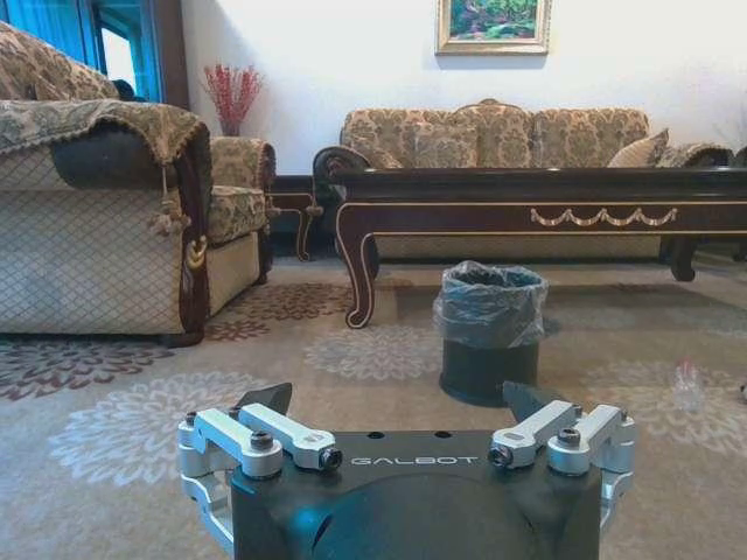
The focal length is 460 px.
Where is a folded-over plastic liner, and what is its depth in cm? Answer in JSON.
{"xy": [486, 306], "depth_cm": 94.1}
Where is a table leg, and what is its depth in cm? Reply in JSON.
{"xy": [683, 245], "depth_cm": 210.0}
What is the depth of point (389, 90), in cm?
330.7
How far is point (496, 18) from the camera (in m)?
3.189
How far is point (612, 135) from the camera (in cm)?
303.0
